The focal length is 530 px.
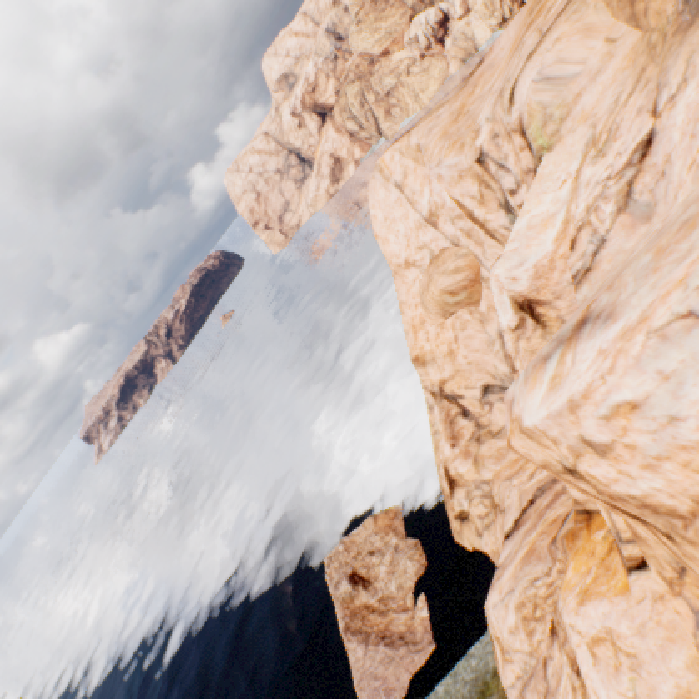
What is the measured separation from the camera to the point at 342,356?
72684mm

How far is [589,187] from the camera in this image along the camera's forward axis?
1458cm

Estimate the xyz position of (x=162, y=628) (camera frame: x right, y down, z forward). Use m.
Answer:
(-23.30, 34.25, 67.05)

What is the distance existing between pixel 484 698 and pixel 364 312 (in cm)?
5293

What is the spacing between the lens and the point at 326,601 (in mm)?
44701

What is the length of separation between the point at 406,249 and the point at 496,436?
43.5ft

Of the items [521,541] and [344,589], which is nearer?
[521,541]

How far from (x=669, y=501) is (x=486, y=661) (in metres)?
26.3

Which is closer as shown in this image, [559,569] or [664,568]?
[664,568]

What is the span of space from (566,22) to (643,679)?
1927cm

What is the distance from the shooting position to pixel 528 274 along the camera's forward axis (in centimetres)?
1552

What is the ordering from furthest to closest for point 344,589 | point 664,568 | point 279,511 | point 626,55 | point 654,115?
point 279,511 > point 344,589 > point 626,55 > point 654,115 > point 664,568

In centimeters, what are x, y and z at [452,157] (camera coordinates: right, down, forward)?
(453, -855, 2348)

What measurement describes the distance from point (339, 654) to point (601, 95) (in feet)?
128

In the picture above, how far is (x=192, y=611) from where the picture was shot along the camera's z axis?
6314cm

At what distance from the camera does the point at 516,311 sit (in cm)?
1587

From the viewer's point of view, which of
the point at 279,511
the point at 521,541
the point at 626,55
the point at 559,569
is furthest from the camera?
the point at 279,511

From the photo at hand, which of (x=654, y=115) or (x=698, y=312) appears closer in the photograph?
(x=698, y=312)

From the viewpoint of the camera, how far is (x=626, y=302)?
27.1 feet

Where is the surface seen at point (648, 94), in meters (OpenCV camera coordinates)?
(7.23, -6.25, 13.14)

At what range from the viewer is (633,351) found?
7.55 metres

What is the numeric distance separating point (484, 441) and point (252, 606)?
104 feet

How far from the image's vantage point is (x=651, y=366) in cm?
727
